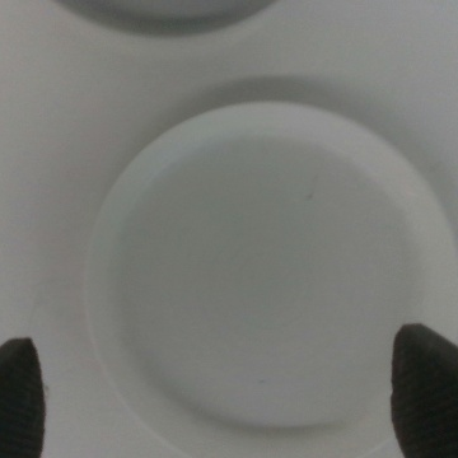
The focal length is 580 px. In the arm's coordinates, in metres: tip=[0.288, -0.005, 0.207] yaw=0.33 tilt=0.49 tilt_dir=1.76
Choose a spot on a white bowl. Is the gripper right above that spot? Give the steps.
White bowl: at (272, 260)
Spot straight below the gripper: (189, 332)
Offset right in the image ≈ 0.046 m
Offset up in the image ≈ 0.037 m
Image right, in the arm's axes = (cos(yaw), sin(yaw)) = (cos(0.33), sin(0.33)) = (0.946, 0.324)
Image up, in the arm's axes = (-sin(yaw), cos(yaw)) = (-0.324, 0.946)
Move = offset right × image right + offset up × image up = 0.046 × (0.946, 0.324) + 0.037 × (-0.324, 0.946) = (0.032, 0.050) m
Target = tip + move = (0.288, -0.005) + (0.032, 0.050) = (0.320, 0.045) m
Length of the move = √(0.032² + 0.050²) = 0.059 m
Lined up (within 0.02 m)? 0.059 ≥ 0.02, so no
